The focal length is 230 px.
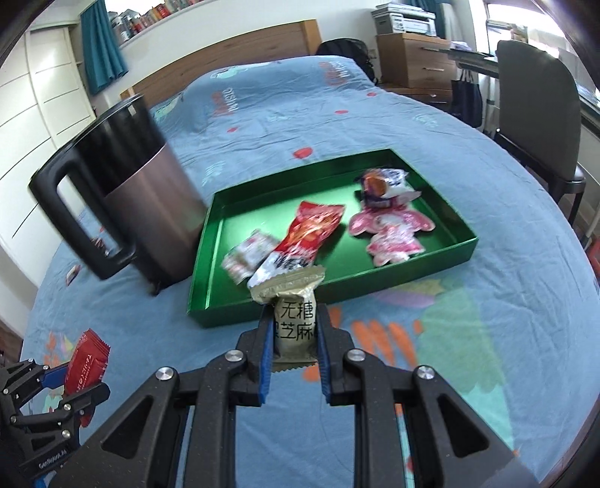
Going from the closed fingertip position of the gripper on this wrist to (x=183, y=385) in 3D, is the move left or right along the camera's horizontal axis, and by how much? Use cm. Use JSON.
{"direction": "left", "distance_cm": 4.0}

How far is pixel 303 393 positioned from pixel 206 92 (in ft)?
4.05

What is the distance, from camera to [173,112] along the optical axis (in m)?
0.97

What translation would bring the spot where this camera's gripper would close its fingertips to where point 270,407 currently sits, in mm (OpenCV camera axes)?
(-19, 85, 21)

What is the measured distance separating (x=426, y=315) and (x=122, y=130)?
334mm

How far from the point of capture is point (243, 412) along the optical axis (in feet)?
0.50

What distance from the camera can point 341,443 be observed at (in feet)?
0.39

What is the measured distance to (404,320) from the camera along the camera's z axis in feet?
0.56

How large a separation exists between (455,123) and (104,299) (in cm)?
84.4

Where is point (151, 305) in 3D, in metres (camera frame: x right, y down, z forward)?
(-0.186, 0.071, 0.256)

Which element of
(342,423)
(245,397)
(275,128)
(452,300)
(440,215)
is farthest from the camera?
(275,128)

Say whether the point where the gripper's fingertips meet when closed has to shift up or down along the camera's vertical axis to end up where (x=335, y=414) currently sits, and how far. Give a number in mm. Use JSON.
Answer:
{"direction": "down", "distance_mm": 83}

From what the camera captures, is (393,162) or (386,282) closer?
(386,282)

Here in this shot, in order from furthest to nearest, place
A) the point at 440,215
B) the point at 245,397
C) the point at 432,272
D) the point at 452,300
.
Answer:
the point at 440,215, the point at 432,272, the point at 452,300, the point at 245,397

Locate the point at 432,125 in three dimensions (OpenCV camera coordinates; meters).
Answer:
(0.334, -0.300, 0.417)

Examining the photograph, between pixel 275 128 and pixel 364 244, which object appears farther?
pixel 275 128

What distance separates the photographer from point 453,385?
0.399 feet

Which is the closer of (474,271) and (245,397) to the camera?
(245,397)

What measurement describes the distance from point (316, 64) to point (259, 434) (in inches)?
49.65

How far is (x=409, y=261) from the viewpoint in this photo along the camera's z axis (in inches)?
7.25

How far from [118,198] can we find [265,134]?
0.48 meters

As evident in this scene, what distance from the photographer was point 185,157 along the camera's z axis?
23.85 inches

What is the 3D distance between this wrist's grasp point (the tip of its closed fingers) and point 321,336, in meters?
0.04

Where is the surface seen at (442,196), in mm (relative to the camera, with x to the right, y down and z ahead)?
(175, -65, 225)

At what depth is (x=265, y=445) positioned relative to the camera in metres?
0.13

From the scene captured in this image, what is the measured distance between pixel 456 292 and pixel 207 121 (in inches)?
42.80

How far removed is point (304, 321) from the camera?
104mm
